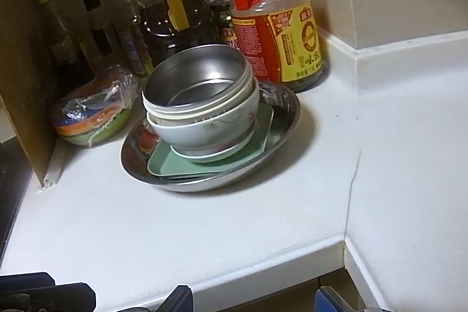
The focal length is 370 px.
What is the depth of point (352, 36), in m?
0.429
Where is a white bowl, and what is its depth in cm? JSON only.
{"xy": [217, 134], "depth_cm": 36.8}
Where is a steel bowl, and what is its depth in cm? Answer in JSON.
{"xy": [200, 76], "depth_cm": 40.5}
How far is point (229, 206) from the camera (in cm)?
36.3
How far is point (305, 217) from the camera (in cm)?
33.1
